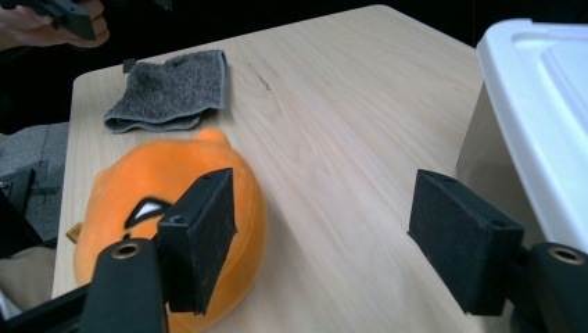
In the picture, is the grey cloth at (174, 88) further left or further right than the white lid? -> left
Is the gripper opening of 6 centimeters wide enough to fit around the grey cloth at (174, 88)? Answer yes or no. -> no
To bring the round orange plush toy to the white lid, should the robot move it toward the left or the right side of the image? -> right
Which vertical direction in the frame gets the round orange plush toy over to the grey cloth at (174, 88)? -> up
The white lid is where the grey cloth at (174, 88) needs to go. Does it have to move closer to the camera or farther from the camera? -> closer
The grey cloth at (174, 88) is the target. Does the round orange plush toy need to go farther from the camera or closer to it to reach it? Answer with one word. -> farther
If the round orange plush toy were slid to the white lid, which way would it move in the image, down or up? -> up
